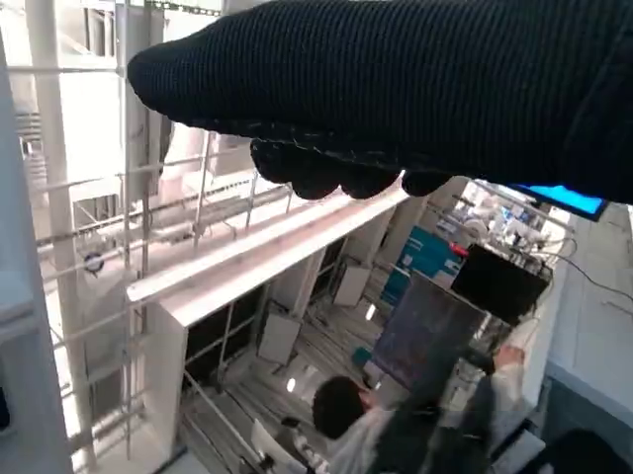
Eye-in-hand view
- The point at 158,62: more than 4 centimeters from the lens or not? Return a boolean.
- True
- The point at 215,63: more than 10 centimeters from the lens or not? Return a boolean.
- False
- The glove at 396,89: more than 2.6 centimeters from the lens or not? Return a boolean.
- True
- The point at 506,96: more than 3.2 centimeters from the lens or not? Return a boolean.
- True
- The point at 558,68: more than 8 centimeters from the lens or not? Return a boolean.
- False
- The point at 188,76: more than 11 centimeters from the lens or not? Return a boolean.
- False
